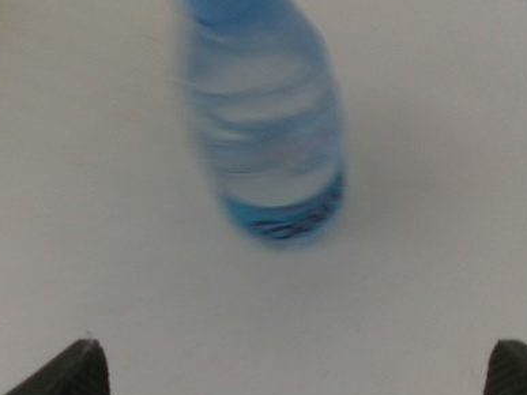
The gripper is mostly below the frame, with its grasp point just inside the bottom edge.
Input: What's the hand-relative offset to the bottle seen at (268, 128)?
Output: Left by 0.3 centimetres, up by 2.8 centimetres, forward by 12.1 centimetres.
